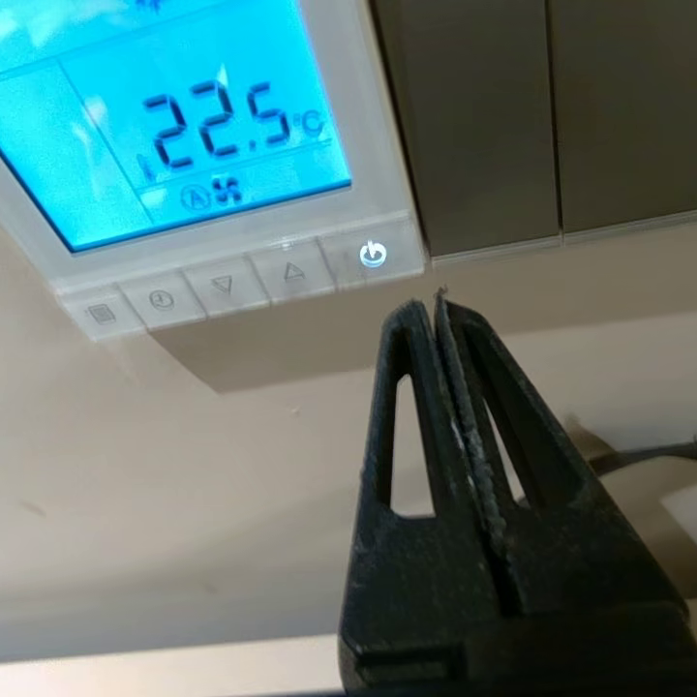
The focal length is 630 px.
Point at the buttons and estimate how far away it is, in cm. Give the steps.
Position in the image: (231, 284)
Endpoints: (194, 294), (259, 279)
Apparent size = √((259 - 194)² + (294 - 279)²) = 67 px
Actual size ≈ 1.5 cm
Depth = focal length × actual size / apparent size = 630 × 1.5 / 67 = 14.1 cm
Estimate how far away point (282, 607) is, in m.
0.301
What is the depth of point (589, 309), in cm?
16.7
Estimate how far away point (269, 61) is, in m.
0.107
